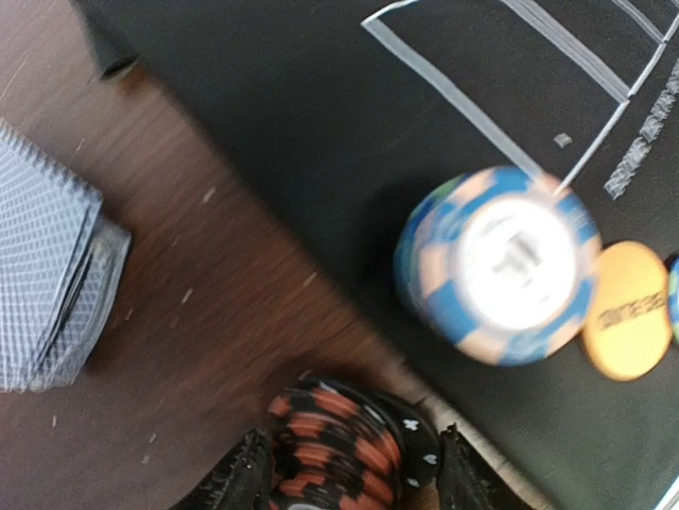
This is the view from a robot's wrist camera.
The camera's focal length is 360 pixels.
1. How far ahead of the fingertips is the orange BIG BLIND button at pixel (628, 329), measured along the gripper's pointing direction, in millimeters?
~18 mm
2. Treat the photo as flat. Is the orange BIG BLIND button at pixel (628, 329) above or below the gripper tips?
above
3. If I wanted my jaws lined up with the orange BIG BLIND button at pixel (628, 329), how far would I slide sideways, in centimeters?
right by 9.6 cm
